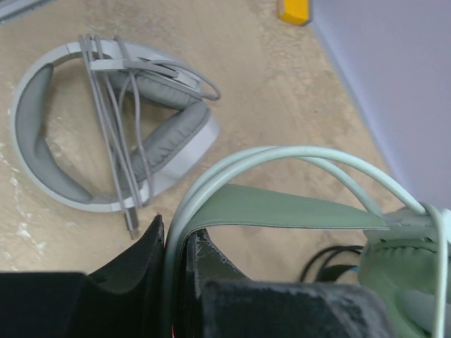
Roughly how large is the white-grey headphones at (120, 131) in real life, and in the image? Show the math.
Actual size ~ 17.6 cm
Endpoints: (27, 69), (185, 174)
Apparent size = sqrt((185 - 27)**2 + (174 - 69)**2) = 190 px
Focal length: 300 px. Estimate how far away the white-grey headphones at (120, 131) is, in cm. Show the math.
Depth = focal length * actual size / apparent size = 300 * 17.6 / 190 = 27.8 cm
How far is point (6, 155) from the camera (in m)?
0.322
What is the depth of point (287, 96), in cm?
46.6
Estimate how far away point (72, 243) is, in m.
0.344
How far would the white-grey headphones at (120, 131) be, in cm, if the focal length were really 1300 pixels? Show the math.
Depth = focal length * actual size / apparent size = 1300 * 17.6 / 190 = 120.4 cm
